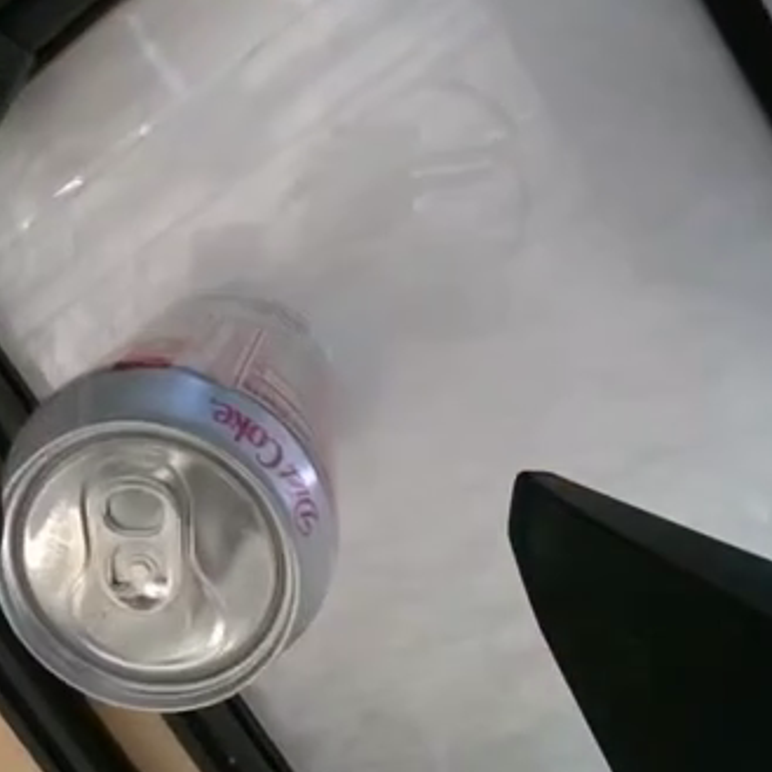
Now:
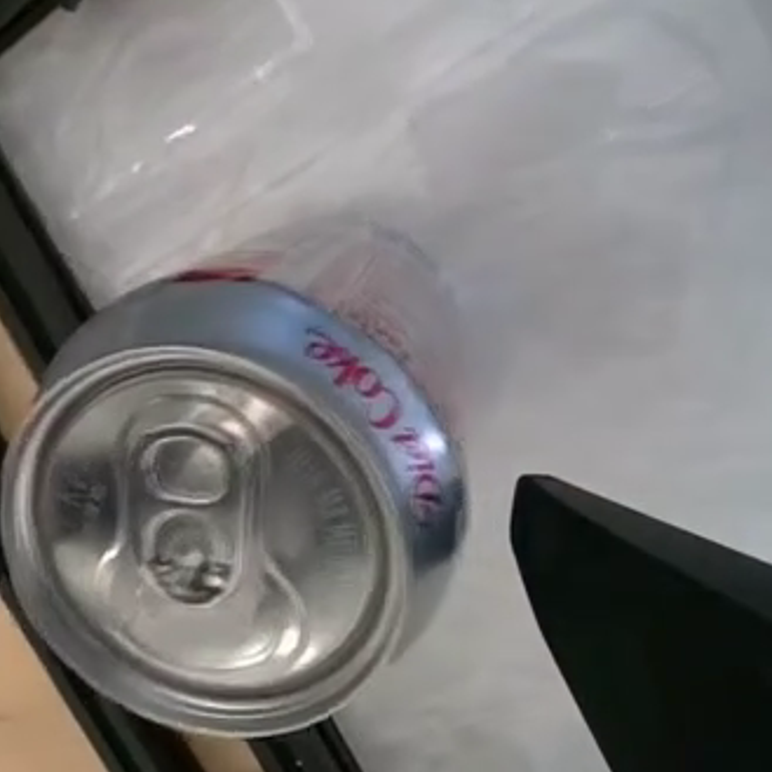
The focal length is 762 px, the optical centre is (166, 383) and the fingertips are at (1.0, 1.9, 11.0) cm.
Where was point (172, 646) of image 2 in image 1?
[129, 647]
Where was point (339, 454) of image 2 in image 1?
[243, 489]
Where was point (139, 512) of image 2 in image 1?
[98, 547]
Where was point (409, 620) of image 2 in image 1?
[301, 605]
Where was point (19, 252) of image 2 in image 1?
out of view
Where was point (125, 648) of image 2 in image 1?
[93, 653]
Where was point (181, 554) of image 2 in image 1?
[133, 575]
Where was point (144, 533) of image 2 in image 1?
[103, 563]
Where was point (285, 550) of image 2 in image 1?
[209, 564]
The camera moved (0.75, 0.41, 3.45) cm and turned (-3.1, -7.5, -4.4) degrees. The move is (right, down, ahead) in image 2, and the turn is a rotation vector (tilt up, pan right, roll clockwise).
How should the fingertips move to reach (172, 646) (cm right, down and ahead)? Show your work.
In image 1: (129, 647)
Lens distortion: small
With the camera's turn undone = (129, 647) rotated by (3.1, 7.5, 4.4) degrees = (210, 602)
Shift in y = 602 - 646 = -44 px
Pixels from centre = 602 - 383 = 219 px
Depth = (focal length * move down - pixels from centre * move ahead) / shift = (762 * 0.41 - 219 * 3.45) / (-44) = (312.42 - 755.55) / (-44) = -443.13 / (-44) = 10.1 cm
Right of the camera = (x - centre x) * depth / focal length = (172 - 166) * 10.1 / 762 = 0.1 cm
Down from the camera = (y - centre y) * depth / focal length = (646 - 383) * 10.1 / 762 = 3.5 cm
Offset = (right, down, depth) - fingertips = (0.1, 3.5, 10.1) - (1.0, 1.9, 11.0) = (-0.9, 1.6, -0.9) cm
If I closed now, would that point be between the fingertips? maybe
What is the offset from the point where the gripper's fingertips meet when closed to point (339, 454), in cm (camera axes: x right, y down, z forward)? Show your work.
In image 1: (243, 489)
Lens distortion: small
With the camera's turn undone = (243, 489) rotated by (3.1, 7.5, 4.4) degrees = (338, 459)
Shift in y = 459 - 454 = 5 px, too small to triangulate
Depth ≈ 8.8 cm
Right of the camera = (x - centre x) * depth / focal length = (339 - 166) * 8.8 / 762 = 2.0 cm
Down from the camera = (y - centre y) * depth / focal length = (454 - 383) * 8.8 / 762 = 0.8 cm
Offset = (right, down, depth) - fingertips = (2.0, 0.8, 8.8) - (1.0, 1.9, 11.0) = (1.0, -1.1, -2.2) cm
If I closed now, would that point be between the fingertips? maybe
